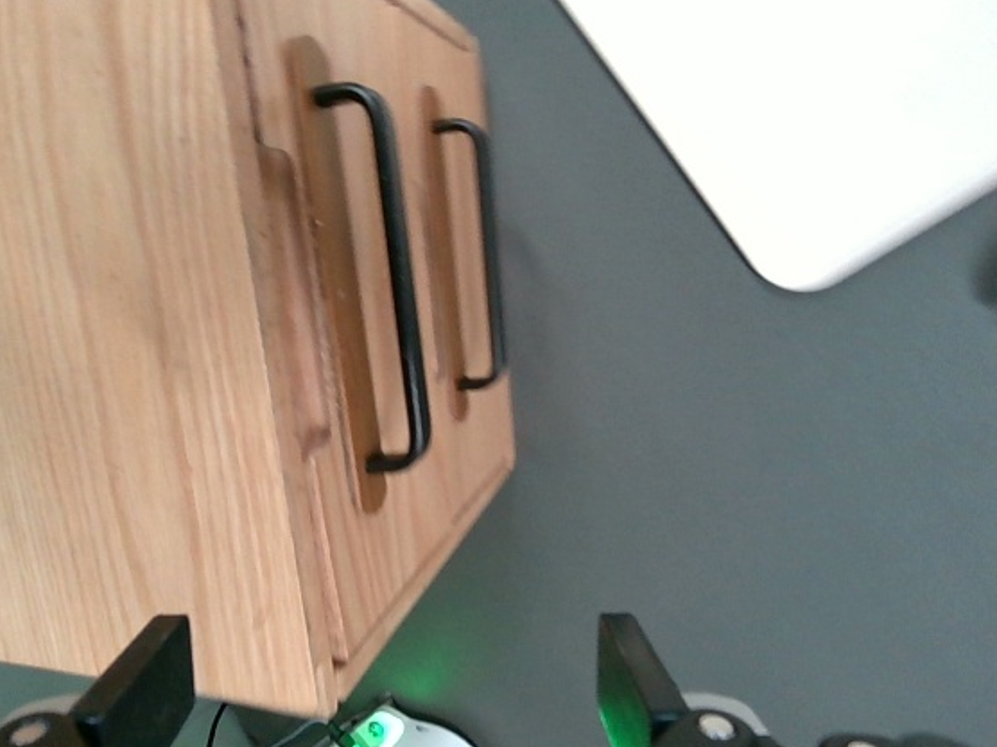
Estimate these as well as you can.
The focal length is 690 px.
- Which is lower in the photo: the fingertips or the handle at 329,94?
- The fingertips are lower in the photo.
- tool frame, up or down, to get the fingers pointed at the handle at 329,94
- Move up.
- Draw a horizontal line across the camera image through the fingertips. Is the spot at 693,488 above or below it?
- In the camera image, the spot at 693,488 is above the fingertips.
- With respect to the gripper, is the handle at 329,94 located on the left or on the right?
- Going by the photo, left.
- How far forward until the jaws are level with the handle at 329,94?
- 15.0cm.
